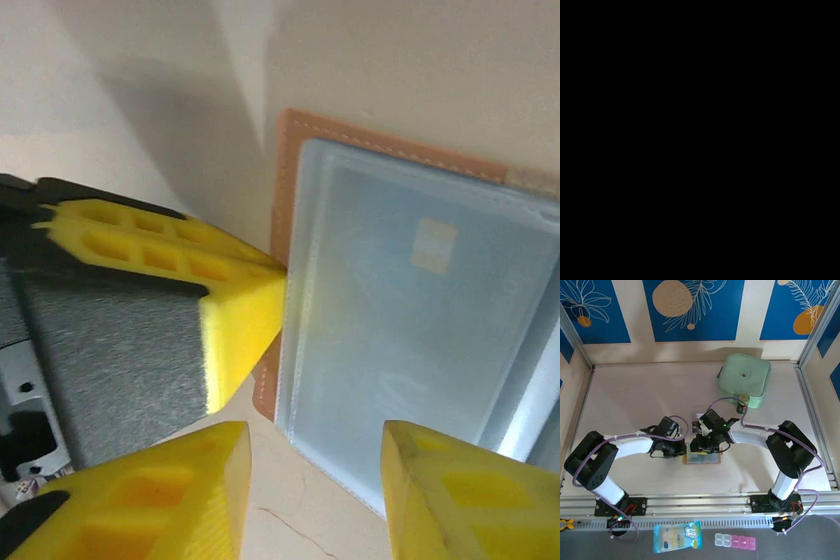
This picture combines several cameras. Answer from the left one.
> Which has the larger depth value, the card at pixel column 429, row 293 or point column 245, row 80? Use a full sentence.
Between the card at pixel column 429, row 293 and point column 245, row 80, the greater distance from the camera belongs to point column 245, row 80.
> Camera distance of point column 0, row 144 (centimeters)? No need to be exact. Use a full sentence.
Point column 0, row 144 appears at a camera distance of 25 cm.
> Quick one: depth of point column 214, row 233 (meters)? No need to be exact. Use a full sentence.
The distance between the lens and point column 214, row 233 is 0.13 m.
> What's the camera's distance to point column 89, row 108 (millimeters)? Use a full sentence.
In camera coordinates, point column 89, row 108 has a depth of 181 mm.
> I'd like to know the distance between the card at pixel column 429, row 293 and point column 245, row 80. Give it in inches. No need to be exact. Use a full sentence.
From the card at pixel column 429, row 293 to point column 245, row 80 it is 3 in.
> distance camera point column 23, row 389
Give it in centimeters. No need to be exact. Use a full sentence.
The z-distance from the camera to point column 23, row 389 is 10 cm.
